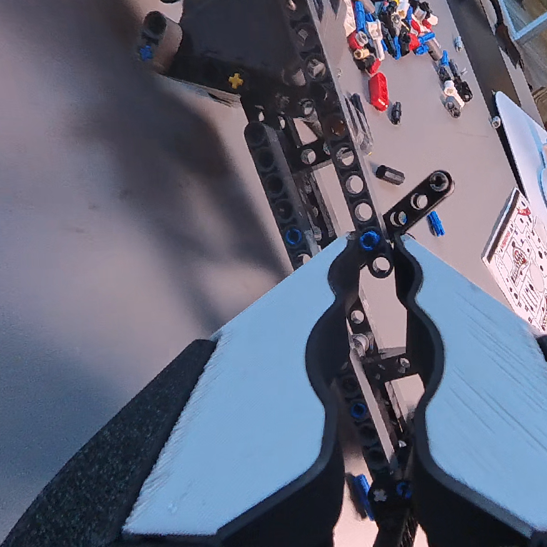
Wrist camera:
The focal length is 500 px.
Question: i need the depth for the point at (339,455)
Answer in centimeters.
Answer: 7.9 cm

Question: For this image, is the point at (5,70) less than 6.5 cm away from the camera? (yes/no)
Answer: no

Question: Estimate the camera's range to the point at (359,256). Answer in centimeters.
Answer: 13.9 cm

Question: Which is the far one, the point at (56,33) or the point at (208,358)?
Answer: the point at (56,33)

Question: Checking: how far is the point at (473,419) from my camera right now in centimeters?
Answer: 7.3 cm

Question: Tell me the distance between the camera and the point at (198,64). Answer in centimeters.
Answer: 15.9 cm

